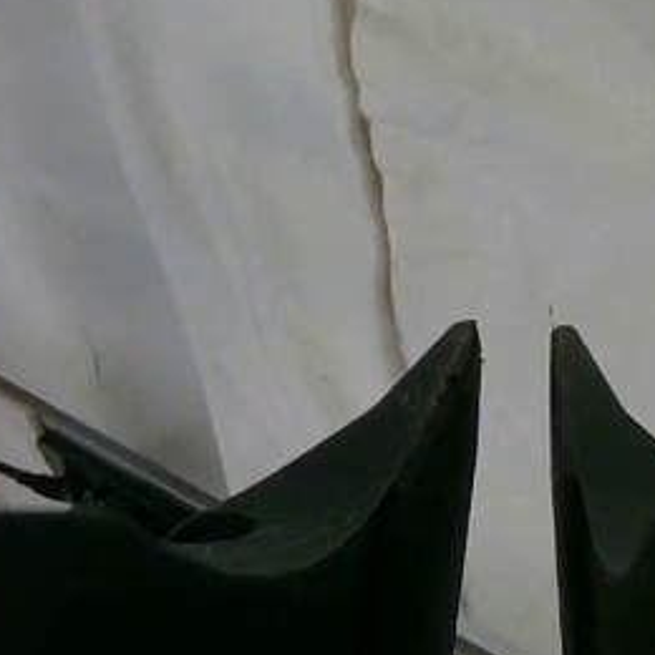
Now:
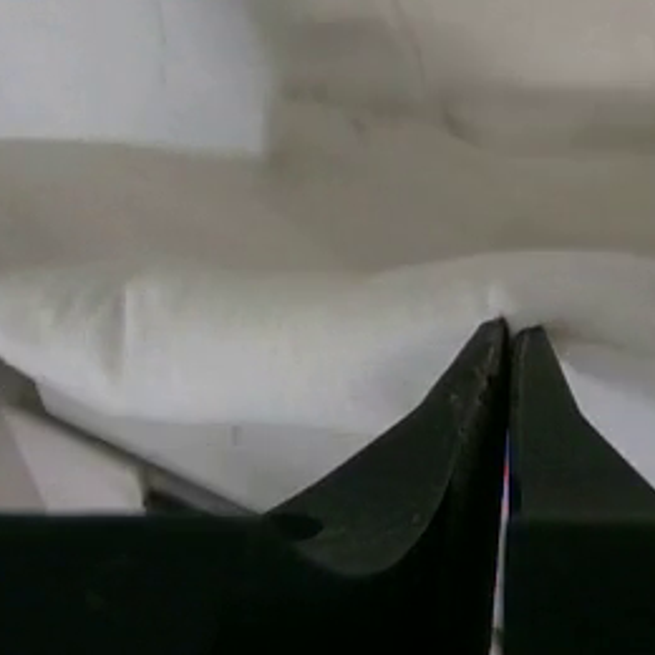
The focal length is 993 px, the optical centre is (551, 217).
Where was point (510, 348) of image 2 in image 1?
on the gripper
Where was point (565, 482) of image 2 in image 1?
on the gripper
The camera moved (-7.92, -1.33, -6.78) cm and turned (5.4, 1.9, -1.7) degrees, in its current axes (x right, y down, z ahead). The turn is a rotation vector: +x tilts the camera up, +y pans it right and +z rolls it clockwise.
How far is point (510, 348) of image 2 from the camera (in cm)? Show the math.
Match in image 1: it moves with the camera, so can't triangulate
Depth ≈ 13.6 cm
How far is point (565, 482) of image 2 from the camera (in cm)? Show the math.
Match in image 1: it moves with the camera, so can't triangulate
Depth ≈ 8.8 cm
